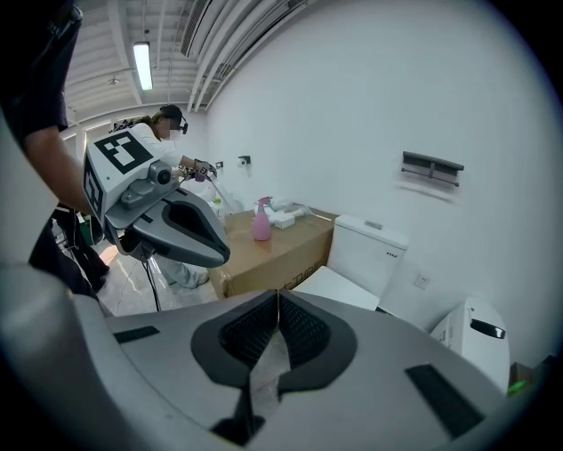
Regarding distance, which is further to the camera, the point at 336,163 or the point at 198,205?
the point at 336,163

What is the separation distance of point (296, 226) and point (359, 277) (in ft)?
1.480

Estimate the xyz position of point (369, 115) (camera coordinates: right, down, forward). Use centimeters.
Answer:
(51.0, -63.2, 56.0)

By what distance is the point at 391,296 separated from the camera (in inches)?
28.57

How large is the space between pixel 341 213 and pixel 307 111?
82.7cm

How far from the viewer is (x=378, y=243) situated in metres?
0.518

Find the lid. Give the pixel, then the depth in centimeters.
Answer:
(339, 286), 63.1 centimeters

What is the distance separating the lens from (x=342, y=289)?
0.613 metres

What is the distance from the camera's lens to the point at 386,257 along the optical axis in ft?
1.639

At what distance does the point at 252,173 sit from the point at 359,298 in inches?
67.20

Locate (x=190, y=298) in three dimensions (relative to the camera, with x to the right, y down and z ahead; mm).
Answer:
(-811, 660, 980)

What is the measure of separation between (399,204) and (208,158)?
13.235 ft

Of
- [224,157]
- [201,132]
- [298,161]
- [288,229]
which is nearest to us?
[288,229]

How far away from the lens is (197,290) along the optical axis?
1068 mm

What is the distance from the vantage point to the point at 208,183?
3281 millimetres

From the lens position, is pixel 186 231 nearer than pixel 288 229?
Yes

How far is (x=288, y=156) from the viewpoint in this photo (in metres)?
1.129

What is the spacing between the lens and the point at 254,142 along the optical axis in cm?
146.5
